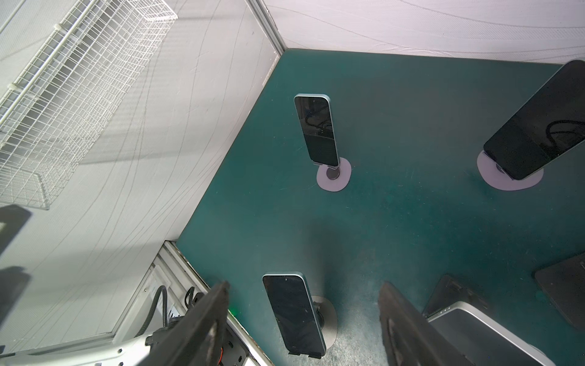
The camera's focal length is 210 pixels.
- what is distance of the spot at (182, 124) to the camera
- roughly 58 cm
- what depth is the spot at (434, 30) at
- roughly 45 cm
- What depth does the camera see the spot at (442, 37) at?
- roughly 46 cm
